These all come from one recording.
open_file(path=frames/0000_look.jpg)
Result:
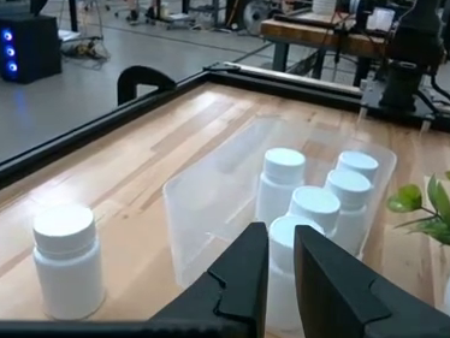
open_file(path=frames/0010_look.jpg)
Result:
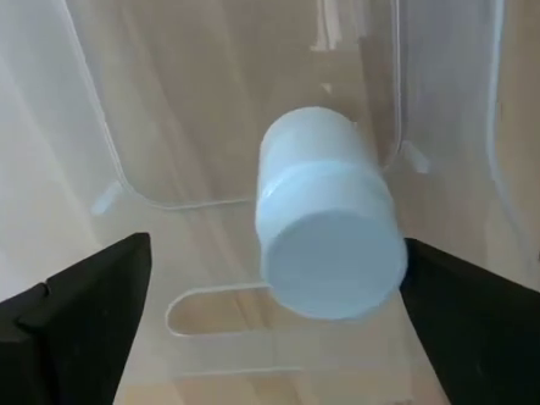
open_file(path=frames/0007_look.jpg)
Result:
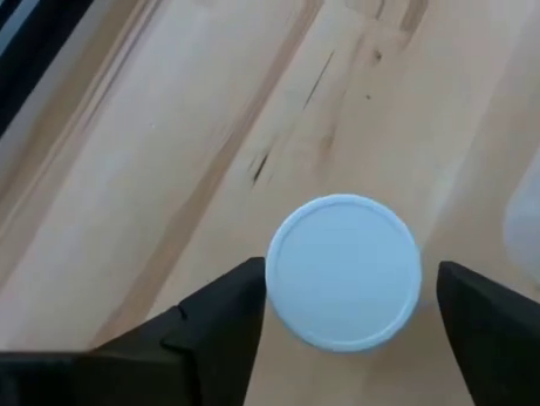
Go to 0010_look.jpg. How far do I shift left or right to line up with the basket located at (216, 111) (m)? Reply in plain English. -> The off-center distance of the basket located at (216, 111) from the gripper centerline is 0.02 metres to the left.
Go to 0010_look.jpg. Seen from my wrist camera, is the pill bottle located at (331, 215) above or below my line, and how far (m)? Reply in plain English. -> To bring the jaws onto the pill bottle located at (331, 215) vertically in the wrist view, the gripper should travel 0.02 metres up.
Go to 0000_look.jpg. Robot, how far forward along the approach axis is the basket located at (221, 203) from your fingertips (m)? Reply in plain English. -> The forward distance from the fingertips along the gripper's pointing direction to the basket located at (221, 203) is 0.27 metres.
